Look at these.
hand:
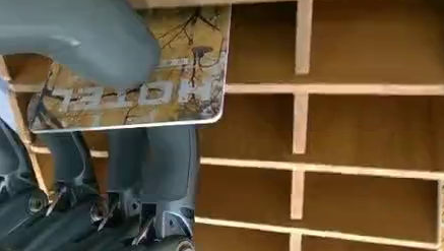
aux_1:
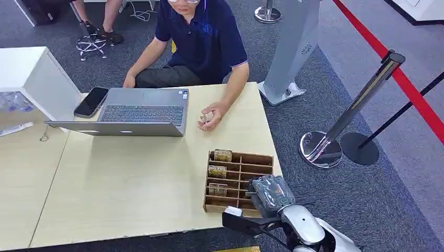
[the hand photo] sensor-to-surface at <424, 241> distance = 18.4 centimetres
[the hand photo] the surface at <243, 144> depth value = 18.4 centimetres
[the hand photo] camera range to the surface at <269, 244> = 22.1 centimetres
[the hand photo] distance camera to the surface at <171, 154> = 14.6 centimetres
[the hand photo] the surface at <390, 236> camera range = 18.6 centimetres
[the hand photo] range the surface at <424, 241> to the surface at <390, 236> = 1.2 centimetres
